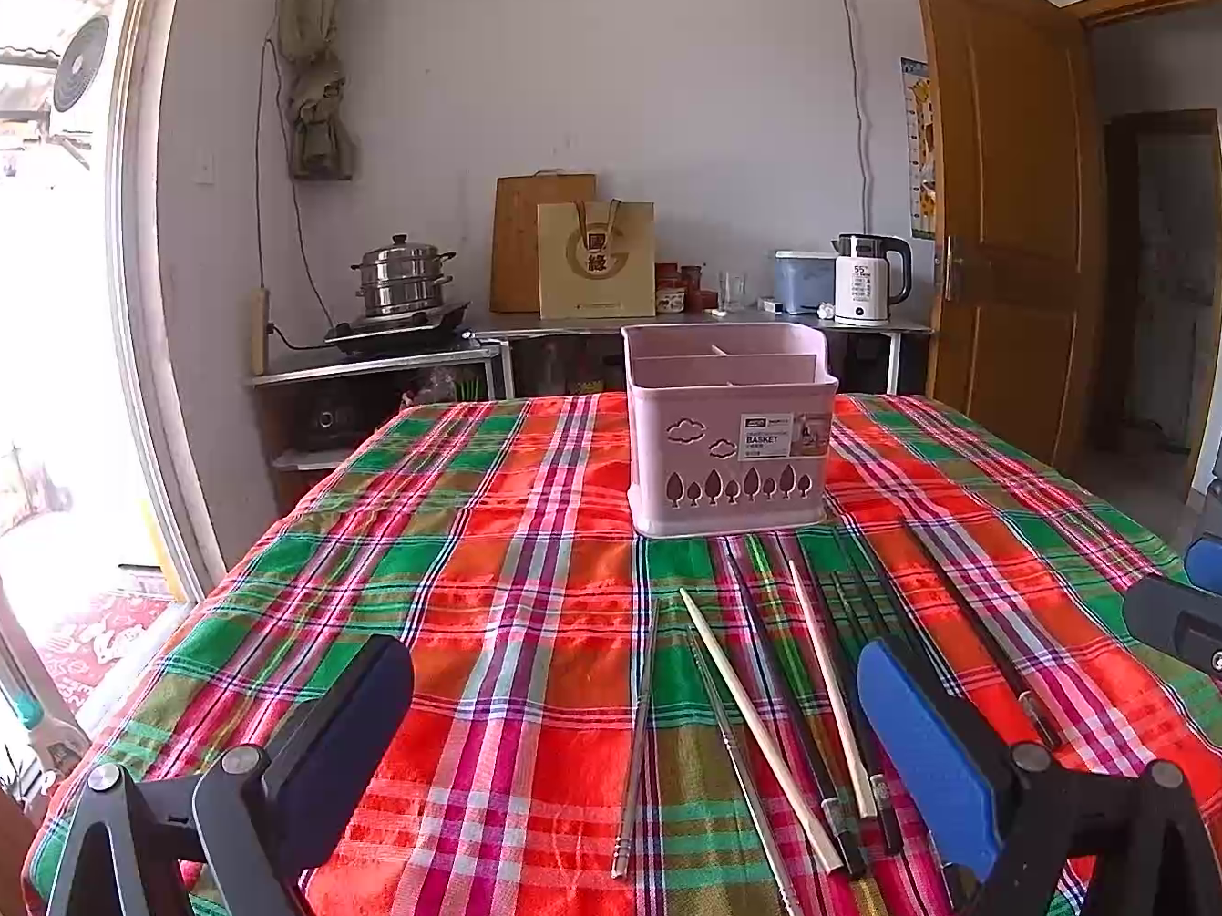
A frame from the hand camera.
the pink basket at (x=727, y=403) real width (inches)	6
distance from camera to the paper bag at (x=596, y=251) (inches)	55
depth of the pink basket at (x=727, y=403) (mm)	372
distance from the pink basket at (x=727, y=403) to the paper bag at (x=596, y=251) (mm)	1177
